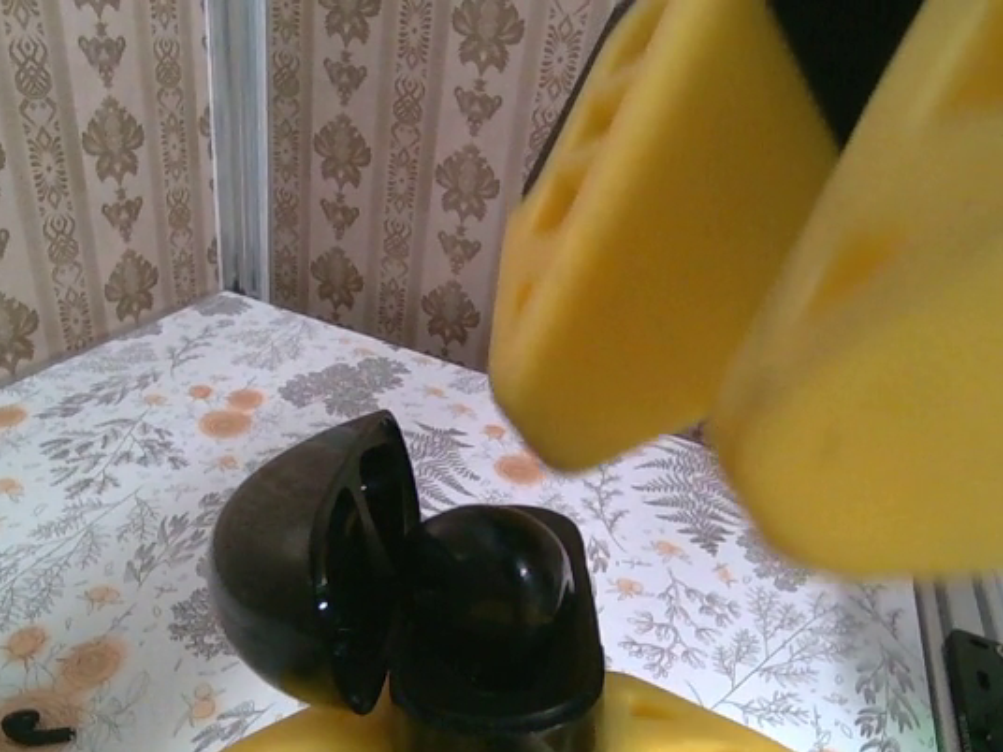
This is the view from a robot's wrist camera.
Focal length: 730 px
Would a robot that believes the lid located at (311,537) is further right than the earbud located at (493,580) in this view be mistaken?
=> Yes.
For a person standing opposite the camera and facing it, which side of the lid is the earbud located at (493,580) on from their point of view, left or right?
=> Left.
